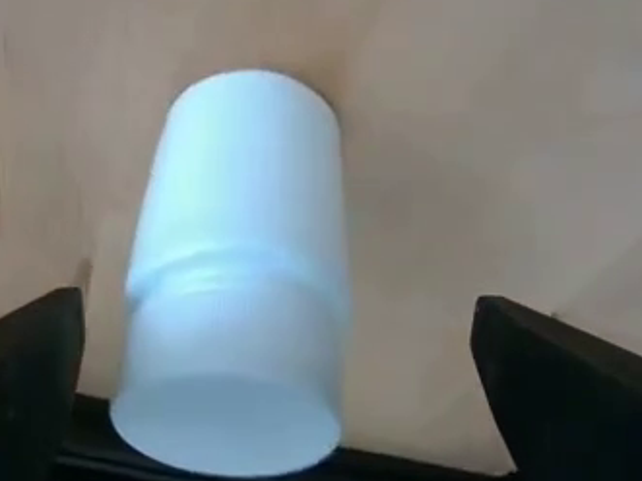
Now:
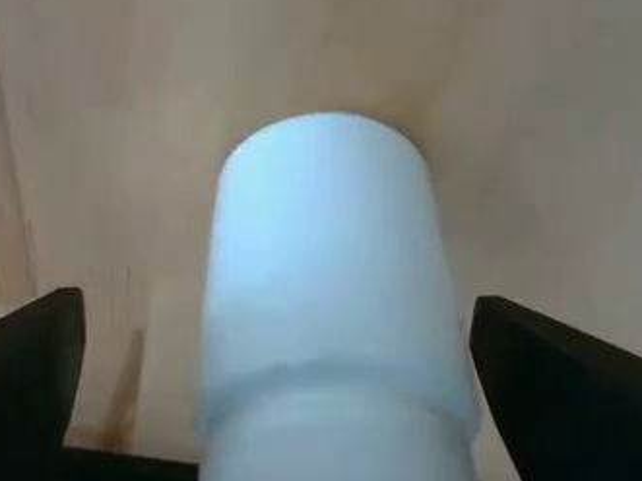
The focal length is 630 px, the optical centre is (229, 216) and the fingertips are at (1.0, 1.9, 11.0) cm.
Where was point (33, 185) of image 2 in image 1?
[4, 116]
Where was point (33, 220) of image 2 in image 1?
[0, 148]
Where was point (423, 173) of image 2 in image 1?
[334, 130]
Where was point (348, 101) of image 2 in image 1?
[279, 63]
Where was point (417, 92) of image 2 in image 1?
[336, 55]
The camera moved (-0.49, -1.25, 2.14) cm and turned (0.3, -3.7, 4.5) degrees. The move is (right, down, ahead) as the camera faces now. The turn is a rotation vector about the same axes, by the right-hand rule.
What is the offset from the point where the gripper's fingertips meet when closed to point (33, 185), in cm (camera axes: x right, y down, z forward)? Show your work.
Match in image 1: (4, 116)
Lens distortion: small
With the camera's turn undone = (4, 116) rotated by (-0.3, 3.7, -4.5) degrees = (42, 137)
Parallax in y = 137 - 185 = -48 px
Pixels from centre = 137 - 216 = -79 px
Depth = (focal length * move down - pixels from centre * move ahead) / parallax = (630 * (-1.25) - (-79) * 2.14) / (-48) = (-787.5 - (-169.06)) / (-48) = -618.44 / (-48) = 12.9 cm
Right of the camera = (x - centre x) * depth / focal length = (33 - 229) * 12.9 / 630 = -4.0 cm
Down from the camera = (y - centre y) * depth / focal length = (185 - 216) * 12.9 / 630 = -0.6 cm
Offset = (right, down, depth) - fingertips = (-4.0, -0.6, 12.9) - (1.0, 1.9, 11.0) = (-5.0, -2.5, 1.9) cm
Between the fingers? no
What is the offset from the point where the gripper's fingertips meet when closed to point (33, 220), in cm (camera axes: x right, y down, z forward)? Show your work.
Match in image 1: (0, 148)
Lens distortion: small
With the camera's turn undone = (0, 148) rotated by (-0.3, 3.7, -4.5) degrees = (41, 169)
Parallax in y = 169 - 220 = -51 px
Pixels from centre = 169 - 216 = -47 px
Depth = (focal length * move down - pixels from centre * move ahead) / parallax = (630 * (-1.25) - (-47) * 2.14) / (-51) = (-787.5 - (-100.58)) / (-51) = -686.92 / (-51) = 13.5 cm
Right of the camera = (x - centre x) * depth / focal length = (33 - 229) * 13.5 / 630 = -4.2 cm
Down from the camera = (y - centre y) * depth / focal length = (220 - 216) * 13.5 / 630 = 0.1 cm
Offset = (right, down, depth) - fingertips = (-4.2, 0.1, 13.5) - (1.0, 1.9, 11.0) = (-5.2, -1.8, 2.5) cm
Between the fingers? no
